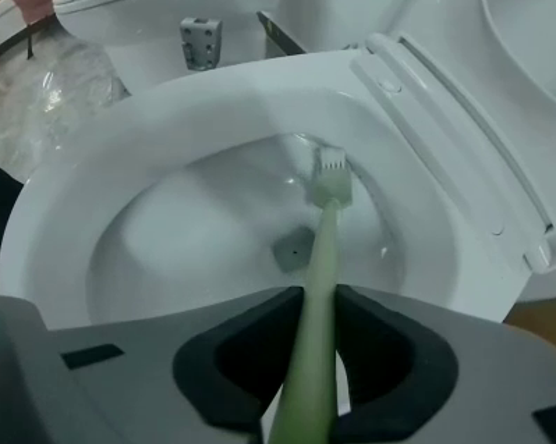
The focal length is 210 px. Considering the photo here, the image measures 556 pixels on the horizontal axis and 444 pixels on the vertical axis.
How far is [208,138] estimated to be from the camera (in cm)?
20.7

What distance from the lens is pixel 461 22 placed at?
104 millimetres

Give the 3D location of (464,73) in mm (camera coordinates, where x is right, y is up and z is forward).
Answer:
(192, 152, 130)

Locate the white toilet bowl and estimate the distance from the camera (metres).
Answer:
(201, 102), 0.174 metres

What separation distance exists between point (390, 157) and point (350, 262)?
178mm

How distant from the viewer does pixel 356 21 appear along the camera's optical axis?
41.4 cm

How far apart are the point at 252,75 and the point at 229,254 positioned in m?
0.25

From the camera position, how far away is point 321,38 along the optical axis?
55.5 centimetres

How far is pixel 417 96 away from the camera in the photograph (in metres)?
0.17

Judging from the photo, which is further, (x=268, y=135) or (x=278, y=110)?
(x=268, y=135)

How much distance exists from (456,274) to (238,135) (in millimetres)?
254

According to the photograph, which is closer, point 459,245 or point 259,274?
point 459,245

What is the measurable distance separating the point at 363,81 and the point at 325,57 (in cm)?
5.6

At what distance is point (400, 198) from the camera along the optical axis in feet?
0.69

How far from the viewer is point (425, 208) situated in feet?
0.59

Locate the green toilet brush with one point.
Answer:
(322, 249)

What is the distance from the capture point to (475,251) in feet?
0.46

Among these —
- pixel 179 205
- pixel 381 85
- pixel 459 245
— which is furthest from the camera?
pixel 179 205

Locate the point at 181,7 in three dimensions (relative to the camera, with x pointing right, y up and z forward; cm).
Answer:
(-28.4, 52.3, 36.3)
